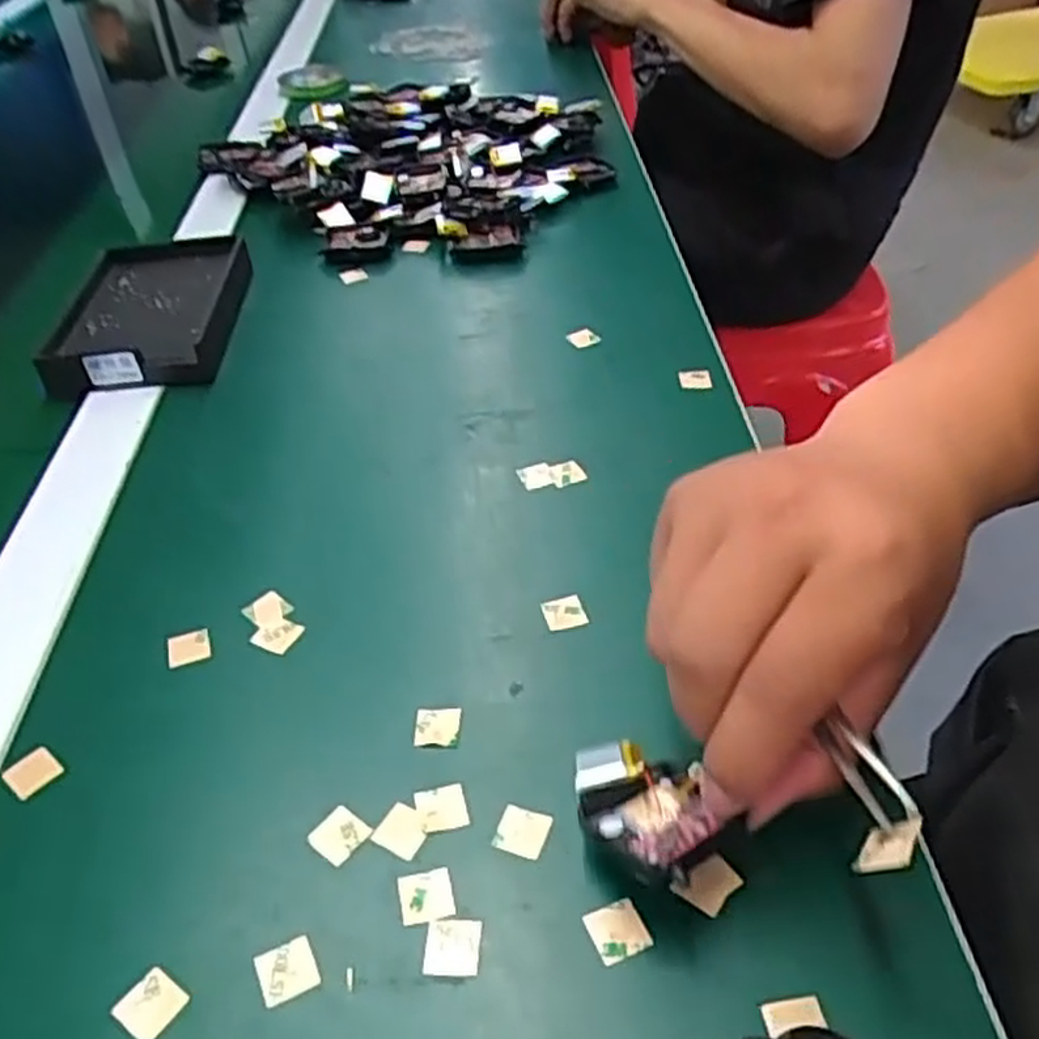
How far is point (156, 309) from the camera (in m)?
0.530
